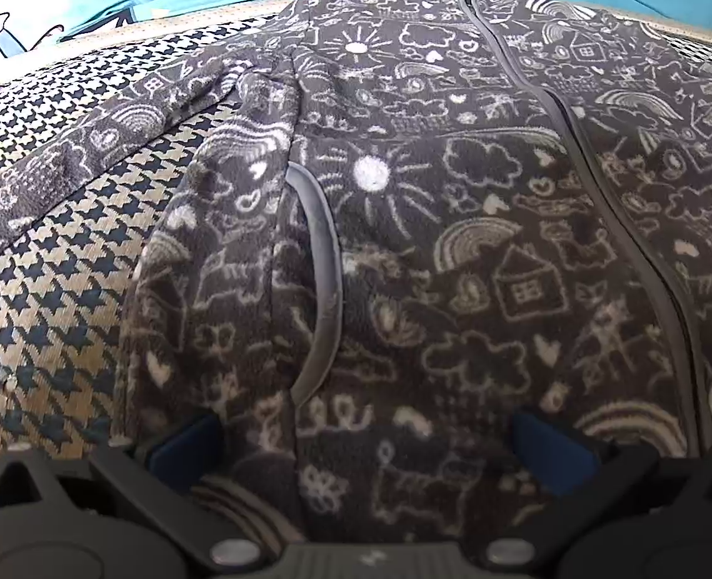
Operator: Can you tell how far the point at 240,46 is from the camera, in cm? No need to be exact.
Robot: 34
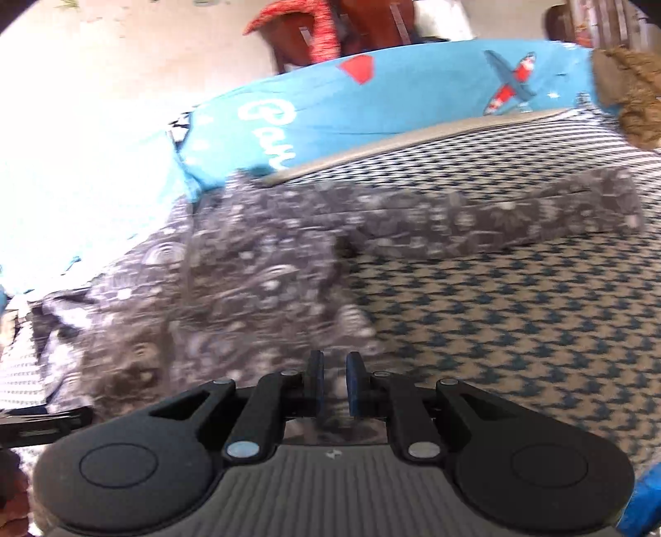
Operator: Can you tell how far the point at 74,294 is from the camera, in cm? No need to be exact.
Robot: 38
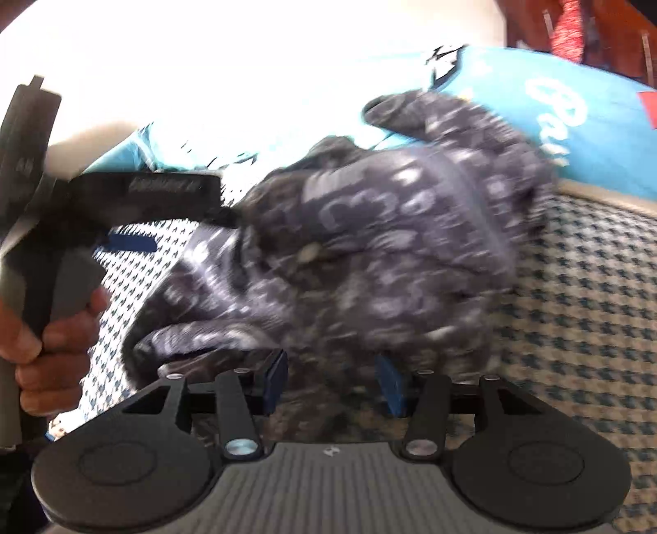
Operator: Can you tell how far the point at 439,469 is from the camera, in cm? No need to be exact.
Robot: 5
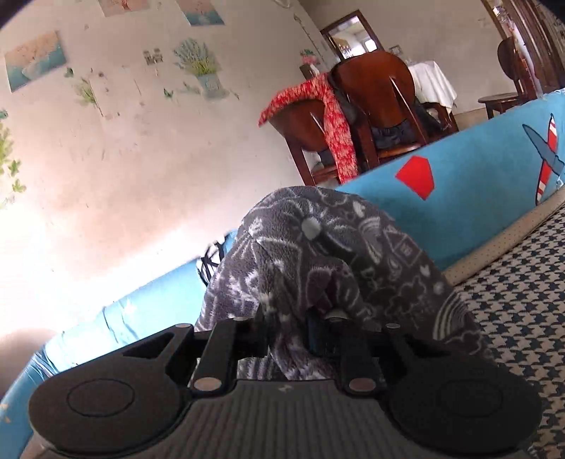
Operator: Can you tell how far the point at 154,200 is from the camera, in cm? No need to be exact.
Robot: 100
